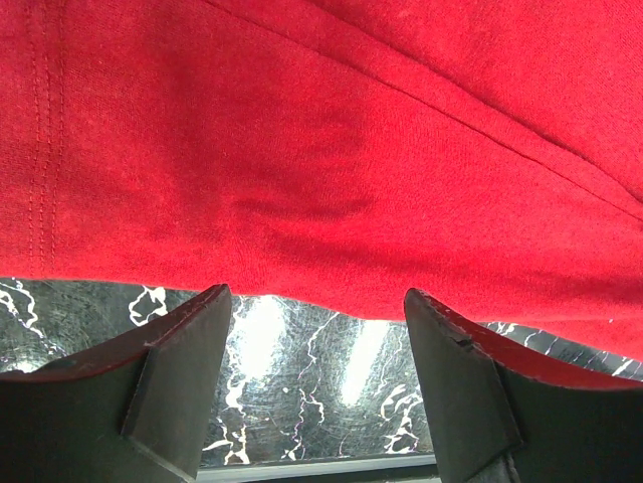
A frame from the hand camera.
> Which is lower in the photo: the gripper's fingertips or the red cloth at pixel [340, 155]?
The gripper's fingertips are lower in the photo.
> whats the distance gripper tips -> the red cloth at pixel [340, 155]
Close to 0.056 metres.
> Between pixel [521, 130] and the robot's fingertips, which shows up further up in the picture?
In the picture, pixel [521, 130] appears further up.
